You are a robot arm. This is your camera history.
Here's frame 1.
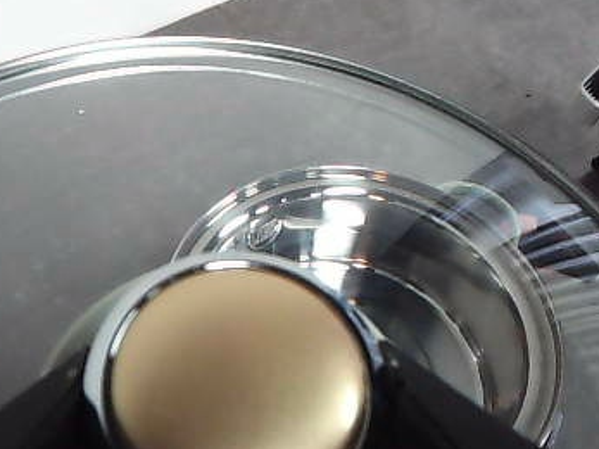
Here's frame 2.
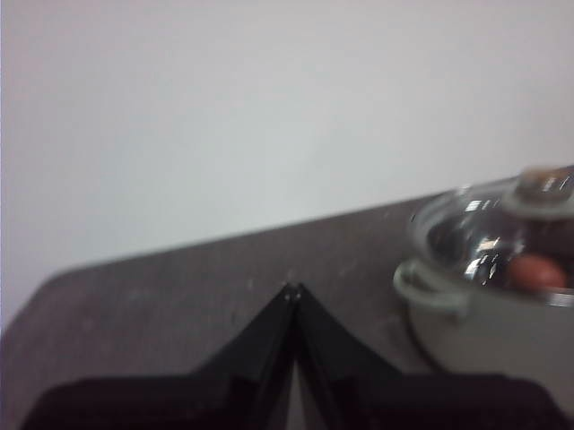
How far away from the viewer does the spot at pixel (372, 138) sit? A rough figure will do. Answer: It's roughly 81 cm from the lens.
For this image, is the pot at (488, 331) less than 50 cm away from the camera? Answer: Yes
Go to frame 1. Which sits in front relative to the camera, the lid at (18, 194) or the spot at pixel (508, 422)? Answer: I'd say the spot at pixel (508, 422).
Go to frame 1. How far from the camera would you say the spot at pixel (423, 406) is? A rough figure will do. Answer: It's roughly 11 cm from the lens.
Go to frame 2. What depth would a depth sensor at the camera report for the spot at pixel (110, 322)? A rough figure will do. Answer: Maybe 61 cm.
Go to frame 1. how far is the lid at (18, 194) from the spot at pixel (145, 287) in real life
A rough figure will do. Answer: It's about 61 cm.
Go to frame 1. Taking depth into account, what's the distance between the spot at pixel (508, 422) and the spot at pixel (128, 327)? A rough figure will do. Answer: ~40 cm
